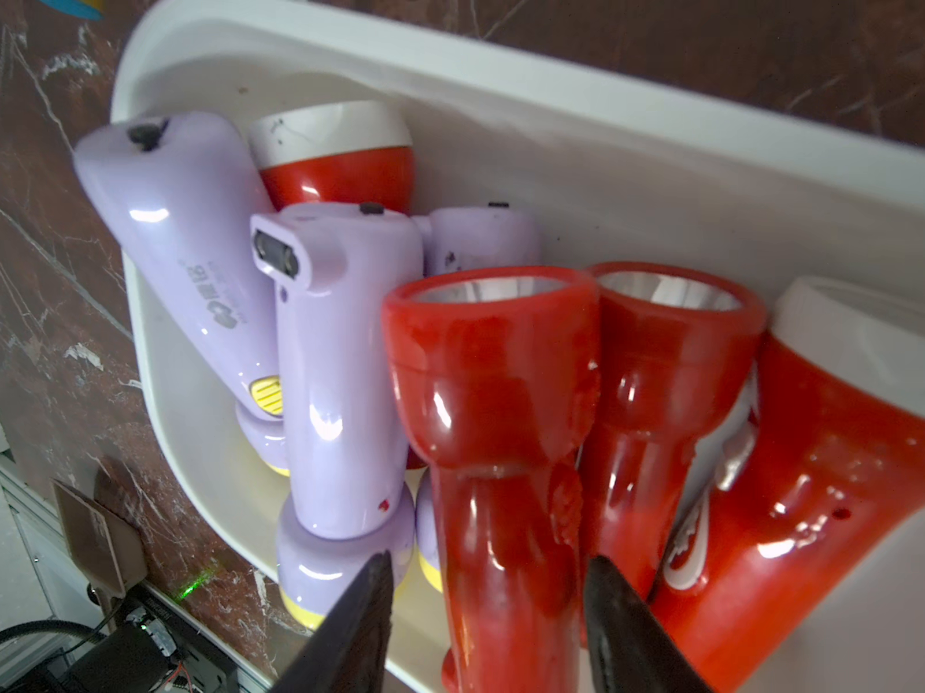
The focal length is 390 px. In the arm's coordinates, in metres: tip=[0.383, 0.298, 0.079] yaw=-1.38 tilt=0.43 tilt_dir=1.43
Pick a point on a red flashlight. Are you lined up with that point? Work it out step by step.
Red flashlight: pixel (501, 419)
Where the gripper would land: (486, 570)
Offset right in the picture ≈ 0.006 m
Offset up in the picture ≈ 0.045 m
Picture right, in the arm's axes = (cos(yaw), sin(yaw)) = (cos(-1.38), sin(-1.38)) = (0.190, -0.982)
Picture up, in the arm's axes = (-sin(yaw), cos(yaw)) = (0.982, 0.190)
Move = offset right * picture right + offset up * picture up = 0.006 * (0.190, -0.982) + 0.045 * (0.982, 0.190) = (0.045, 0.003) m
Goal = tip + move = (0.383, 0.298) + (0.045, 0.003) = (0.428, 0.301) m
Distance to move = sqrt(0.045^2 + 0.003^2) = 0.045 m
Lined up (within 0.02 m)? 0.045 >= 0.02, so no
